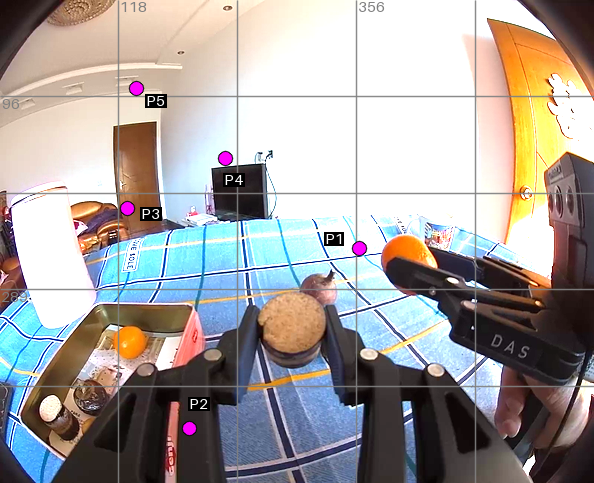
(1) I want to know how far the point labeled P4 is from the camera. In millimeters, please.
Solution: 2146 mm
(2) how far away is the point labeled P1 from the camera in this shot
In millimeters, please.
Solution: 462 mm
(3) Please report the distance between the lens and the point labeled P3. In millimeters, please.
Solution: 3360 mm
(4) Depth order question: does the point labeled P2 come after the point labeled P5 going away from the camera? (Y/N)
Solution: N
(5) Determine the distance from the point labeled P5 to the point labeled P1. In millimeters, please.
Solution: 4719 mm
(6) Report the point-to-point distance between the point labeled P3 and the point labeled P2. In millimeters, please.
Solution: 4562 mm
